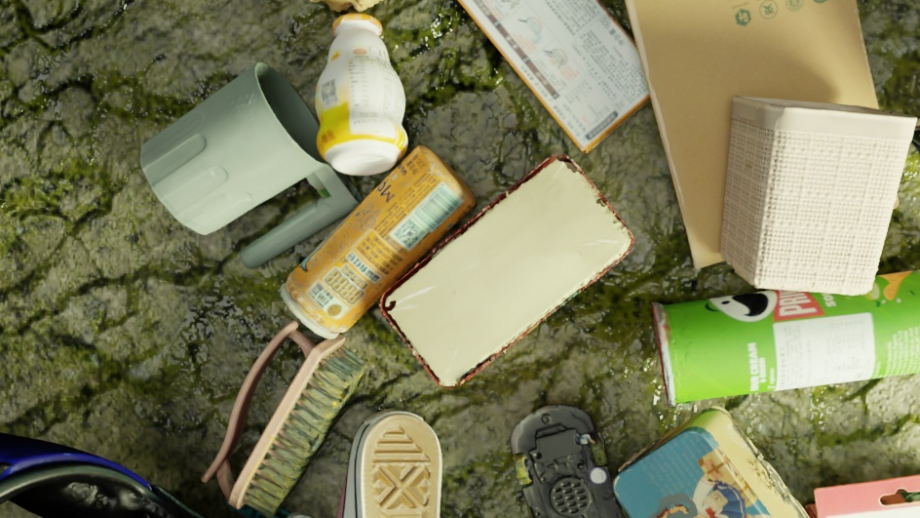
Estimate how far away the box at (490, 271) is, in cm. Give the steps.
Edges: (408, 345), (602, 194)
Real span: about 16.9 cm
Apparent span = sqrt((602 - 408)^2 + (345 - 194)^2) = 246 px
Focal length: about 890 px
Depth = focal length * real span / apparent span = 890 * 16.9 / 246 = 61.1 cm
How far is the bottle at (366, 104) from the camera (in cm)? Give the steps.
Edges: (356, 13), (363, 176)
Real span: about 11.4 cm
Apparent span = sqrt((363 - 356)^2 + (176 - 13)^2) = 163 px
Depth = focal length * real span / apparent span = 890 * 11.4 / 163 = 62.2 cm
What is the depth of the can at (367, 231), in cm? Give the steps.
Edges: (452, 169), (299, 322)
Real span: about 15.4 cm
Apparent span = sqrt((452 - 299)^2 + (322 - 169)^2) = 216 px
Depth = focal length * real span / apparent span = 890 * 15.4 / 216 = 63.5 cm
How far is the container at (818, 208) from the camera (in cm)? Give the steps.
Edges: (826, 103), (807, 291)
Real span: about 11.9 cm
Apparent span = sqrt((826 - 807)^2 + (291 - 103)^2) = 189 px
Depth = focal length * real span / apparent span = 890 * 11.9 / 189 = 56.0 cm
